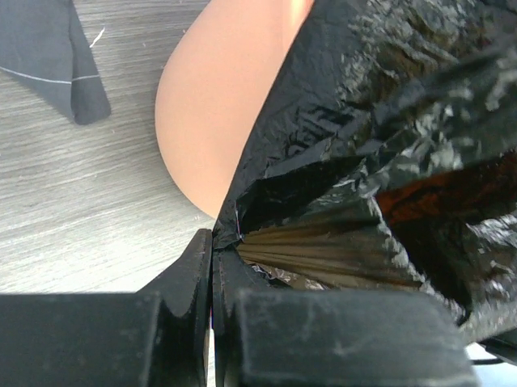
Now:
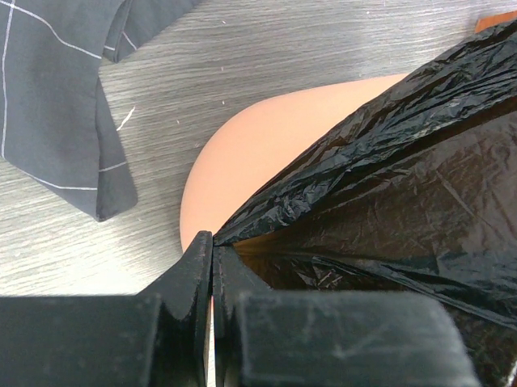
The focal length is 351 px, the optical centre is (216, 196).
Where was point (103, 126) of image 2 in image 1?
[76, 36]
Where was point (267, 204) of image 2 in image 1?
moved
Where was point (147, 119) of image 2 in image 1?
[116, 39]
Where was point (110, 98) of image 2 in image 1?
[82, 18]
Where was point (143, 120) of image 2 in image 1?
[113, 40]
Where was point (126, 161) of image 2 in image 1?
[99, 75]
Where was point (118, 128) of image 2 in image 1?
[90, 46]
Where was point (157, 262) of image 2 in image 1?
[132, 175]
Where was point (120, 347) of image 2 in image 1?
on the gripper
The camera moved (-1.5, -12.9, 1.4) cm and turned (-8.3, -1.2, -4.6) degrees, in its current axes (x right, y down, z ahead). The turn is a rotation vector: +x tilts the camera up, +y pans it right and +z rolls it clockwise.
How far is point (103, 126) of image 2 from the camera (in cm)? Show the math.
Match in image 1: (76, 36)
Lens distortion: small
With the camera's turn undone = (76, 36) rotated by (8.3, 1.2, 4.6) degrees = (89, -40)
Parallax in y = -40 - 126 = -166 px
Pixels from centre = -40 - 196 = -236 px
Depth = (focal length × move down - pixels from centre × move ahead) / parallax = (351 × (-12.9) - (-236) × 1.4) / (-166) = (-4527.9 - (-330.4)) / (-166) = -4197.5 / (-166) = 25.3 cm
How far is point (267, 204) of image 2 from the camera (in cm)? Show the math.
Match in image 1: it moved, so can't triangulate
Estimated depth ≈ 12.5 cm
